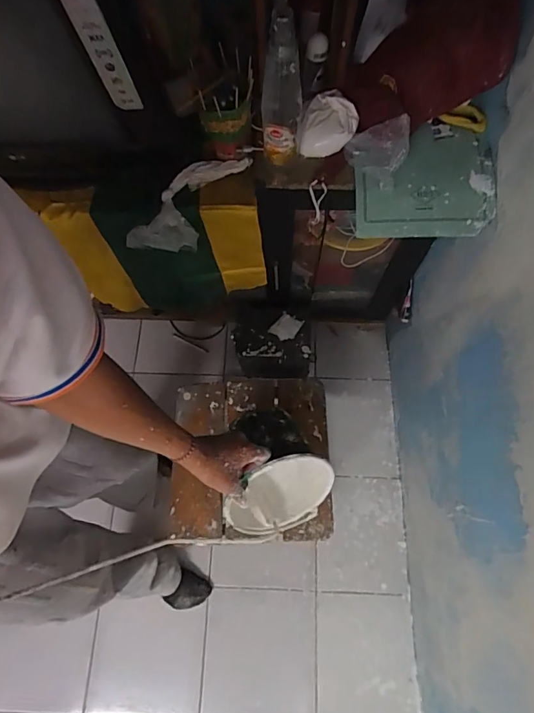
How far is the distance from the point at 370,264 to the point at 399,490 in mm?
684

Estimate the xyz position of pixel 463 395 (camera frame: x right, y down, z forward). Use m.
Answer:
(0.394, 0.072, 0.895)

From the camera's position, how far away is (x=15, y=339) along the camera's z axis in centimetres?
31.7

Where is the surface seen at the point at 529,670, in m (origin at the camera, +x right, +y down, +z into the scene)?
(0.379, 0.444, 0.689)

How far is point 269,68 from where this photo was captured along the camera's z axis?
549mm

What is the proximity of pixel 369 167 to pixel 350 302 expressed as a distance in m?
0.602

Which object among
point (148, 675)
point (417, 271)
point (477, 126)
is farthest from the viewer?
point (148, 675)

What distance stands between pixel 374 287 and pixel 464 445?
18.01 inches

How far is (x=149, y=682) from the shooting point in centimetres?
124.4

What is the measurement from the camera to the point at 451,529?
971 mm

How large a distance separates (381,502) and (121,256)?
97.4 cm

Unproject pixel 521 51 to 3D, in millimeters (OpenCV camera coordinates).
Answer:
(380, -456, 611)

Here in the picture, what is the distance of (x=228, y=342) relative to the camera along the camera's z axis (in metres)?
1.454

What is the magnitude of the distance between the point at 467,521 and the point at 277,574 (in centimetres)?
59.4

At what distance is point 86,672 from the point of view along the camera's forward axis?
1239 millimetres

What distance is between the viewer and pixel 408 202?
0.714 meters

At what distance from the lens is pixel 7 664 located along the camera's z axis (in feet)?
3.993

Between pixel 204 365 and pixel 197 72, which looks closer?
pixel 197 72

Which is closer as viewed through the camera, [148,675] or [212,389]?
[212,389]

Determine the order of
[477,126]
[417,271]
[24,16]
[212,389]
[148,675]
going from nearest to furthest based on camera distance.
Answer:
[24,16] → [477,126] → [212,389] → [417,271] → [148,675]

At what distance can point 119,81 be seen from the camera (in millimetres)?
606

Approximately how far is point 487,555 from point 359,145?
745 millimetres

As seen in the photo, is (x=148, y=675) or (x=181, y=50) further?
(x=148, y=675)
